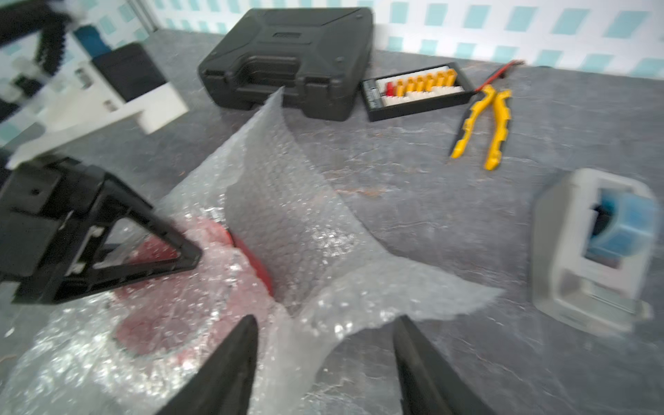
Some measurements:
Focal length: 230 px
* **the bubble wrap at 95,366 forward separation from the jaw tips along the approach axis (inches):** 1.0
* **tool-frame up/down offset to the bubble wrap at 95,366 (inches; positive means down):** 2.7
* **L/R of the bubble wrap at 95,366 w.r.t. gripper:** left
